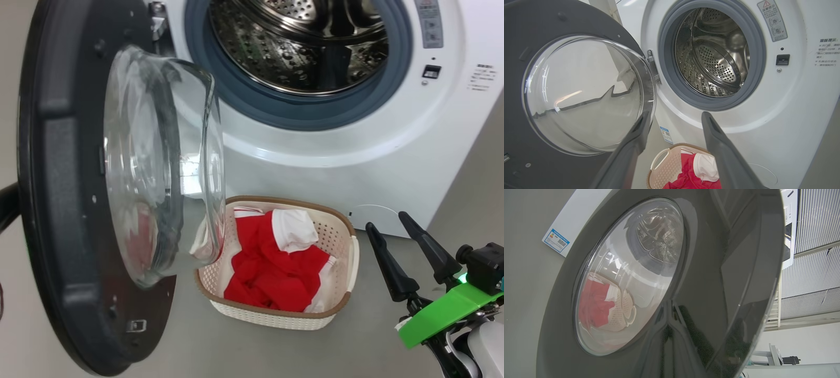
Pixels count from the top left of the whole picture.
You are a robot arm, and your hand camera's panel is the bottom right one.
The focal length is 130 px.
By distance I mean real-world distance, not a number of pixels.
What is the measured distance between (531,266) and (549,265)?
55 mm

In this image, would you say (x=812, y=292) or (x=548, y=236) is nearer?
(x=548, y=236)

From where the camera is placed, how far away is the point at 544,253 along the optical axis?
0.45 m

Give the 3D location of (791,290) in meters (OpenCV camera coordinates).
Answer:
(1.436, 0.132, 1.483)

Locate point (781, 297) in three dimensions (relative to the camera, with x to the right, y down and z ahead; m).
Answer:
(1.394, 0.227, 1.578)

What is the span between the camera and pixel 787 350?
1546mm

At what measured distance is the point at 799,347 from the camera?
151.7cm

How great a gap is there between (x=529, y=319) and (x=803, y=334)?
8.486ft

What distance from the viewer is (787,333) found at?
170.2 cm

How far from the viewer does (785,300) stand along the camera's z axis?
161.5cm

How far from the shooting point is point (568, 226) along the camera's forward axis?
1.261 feet

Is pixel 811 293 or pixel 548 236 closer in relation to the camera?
pixel 548 236

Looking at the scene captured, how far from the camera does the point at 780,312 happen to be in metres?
1.76

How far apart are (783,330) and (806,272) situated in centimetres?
93.1

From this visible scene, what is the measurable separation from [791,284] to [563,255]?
6.663ft

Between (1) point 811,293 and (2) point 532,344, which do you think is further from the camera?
(1) point 811,293

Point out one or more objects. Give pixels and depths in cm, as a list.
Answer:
- blue label sticker [556,240]: 44.1 cm

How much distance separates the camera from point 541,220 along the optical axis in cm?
45.8
